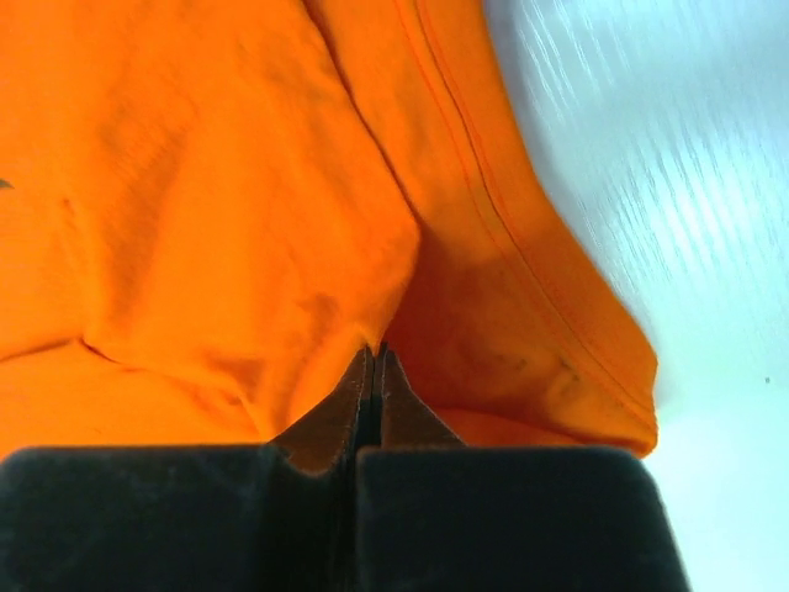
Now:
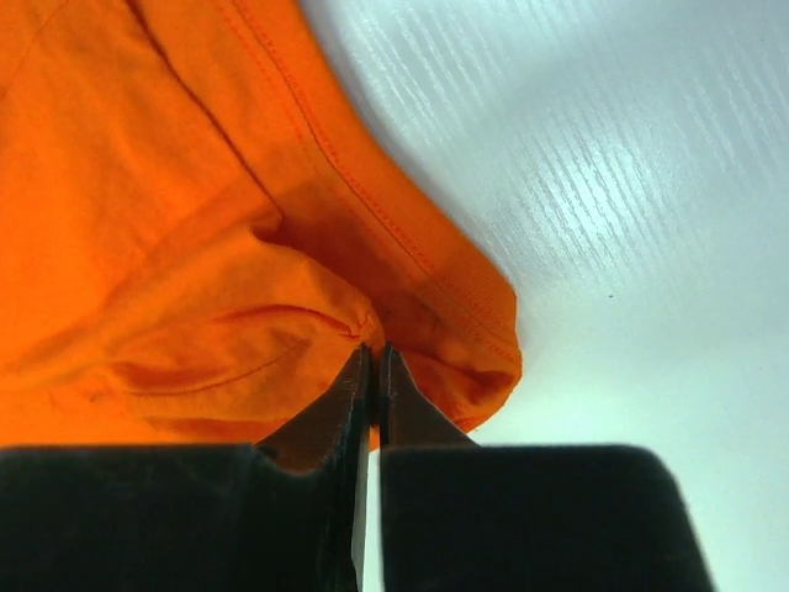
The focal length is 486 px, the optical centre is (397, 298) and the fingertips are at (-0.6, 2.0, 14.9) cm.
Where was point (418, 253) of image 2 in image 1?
[565, 308]
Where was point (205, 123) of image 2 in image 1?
[376, 158]
